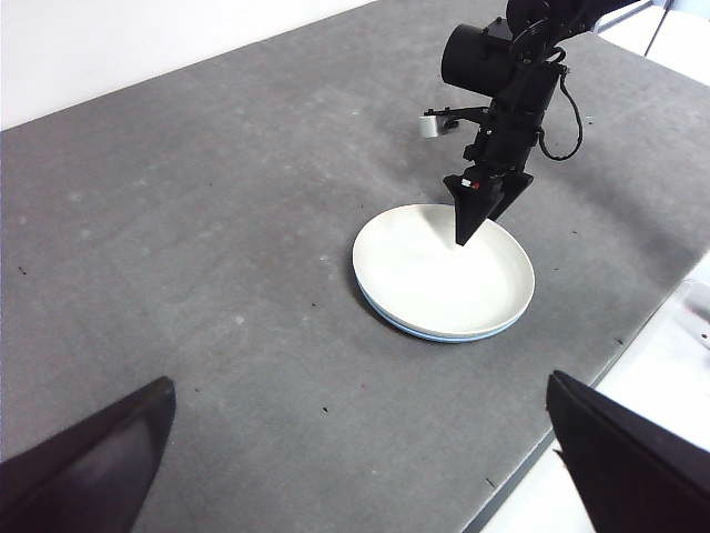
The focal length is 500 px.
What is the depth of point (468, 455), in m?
0.451
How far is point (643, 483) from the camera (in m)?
0.086
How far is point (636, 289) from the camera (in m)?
0.586
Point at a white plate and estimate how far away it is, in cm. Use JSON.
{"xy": [445, 291], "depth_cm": 55.8}
